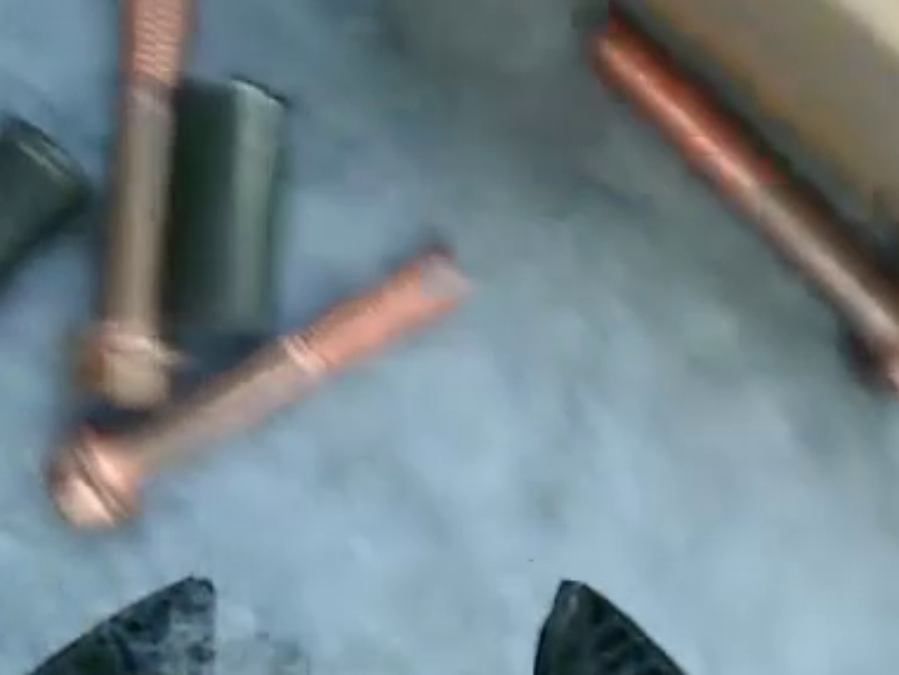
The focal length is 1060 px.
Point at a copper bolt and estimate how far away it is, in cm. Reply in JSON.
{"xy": [97, 470], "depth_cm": 17.2}
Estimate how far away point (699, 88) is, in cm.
16.3
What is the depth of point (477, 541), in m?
0.185
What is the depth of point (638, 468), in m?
0.182
